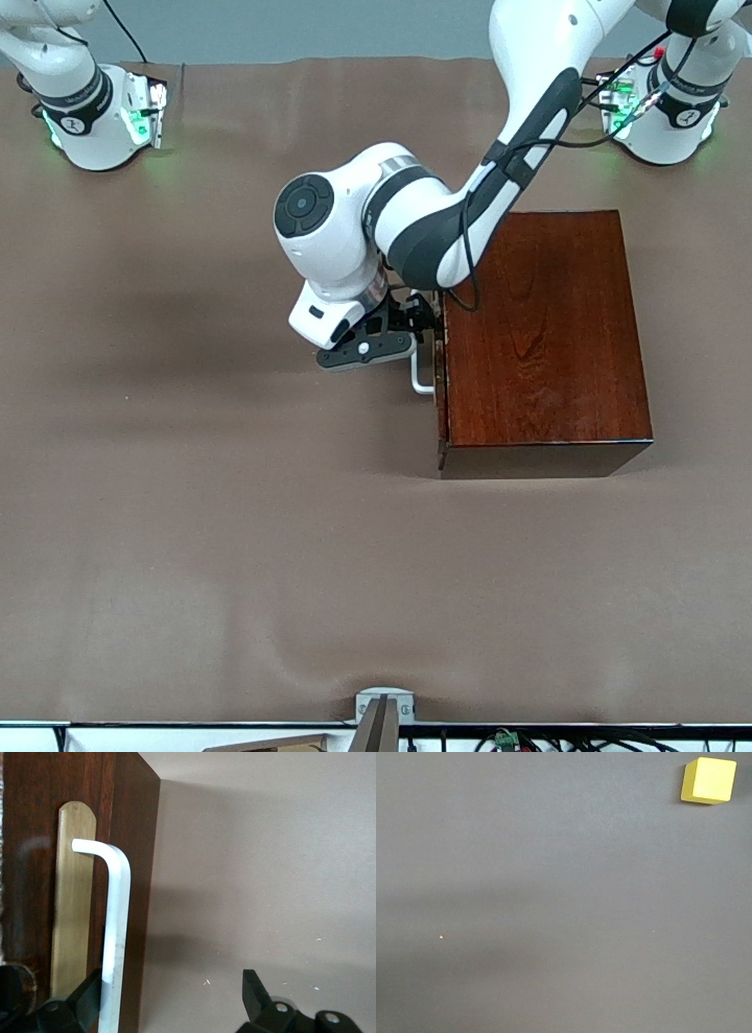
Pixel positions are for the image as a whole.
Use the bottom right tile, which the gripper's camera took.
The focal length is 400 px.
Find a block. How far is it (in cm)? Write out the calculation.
Pixel: (709, 779)
Endpoints: (683, 777), (733, 784)
Apparent span = √((733 − 683)² + (784 − 777)²) = 50 px
True span ≈ 6.4 cm
Distance = focal length × true span ÷ apparent span = 400 × 6.4 ÷ 50 = 51.2 cm
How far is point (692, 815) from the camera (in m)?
0.558
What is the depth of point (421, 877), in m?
0.578
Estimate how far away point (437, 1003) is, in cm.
61.3
